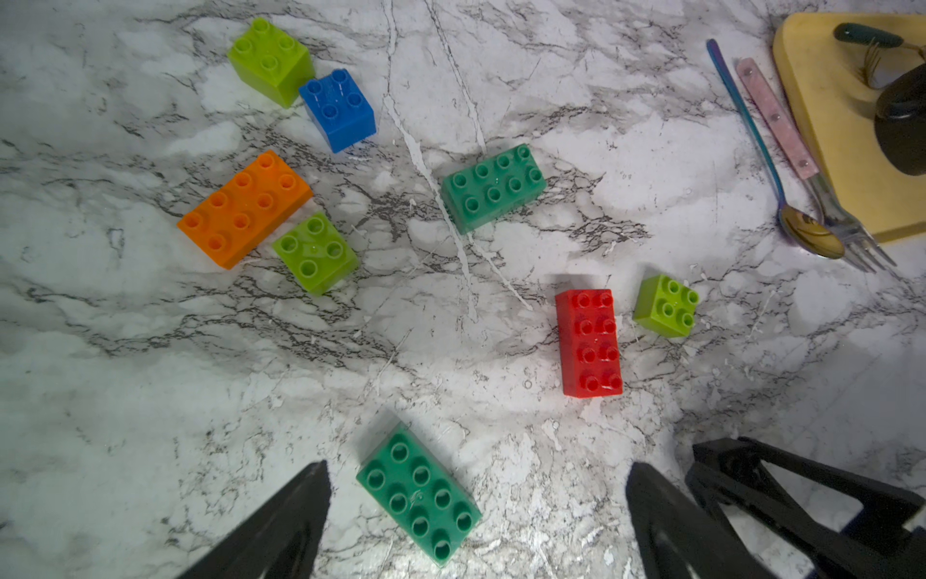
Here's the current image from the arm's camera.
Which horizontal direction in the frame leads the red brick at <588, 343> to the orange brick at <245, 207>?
Left.
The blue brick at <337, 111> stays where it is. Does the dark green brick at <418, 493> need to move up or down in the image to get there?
Up.
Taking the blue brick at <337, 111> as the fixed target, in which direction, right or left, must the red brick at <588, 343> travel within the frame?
Left.
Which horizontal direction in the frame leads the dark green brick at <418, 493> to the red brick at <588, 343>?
Right.
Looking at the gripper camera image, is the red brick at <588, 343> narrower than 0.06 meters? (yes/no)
Yes.
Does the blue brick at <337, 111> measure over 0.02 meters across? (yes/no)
Yes.
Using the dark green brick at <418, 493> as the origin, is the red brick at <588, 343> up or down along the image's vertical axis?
Up.
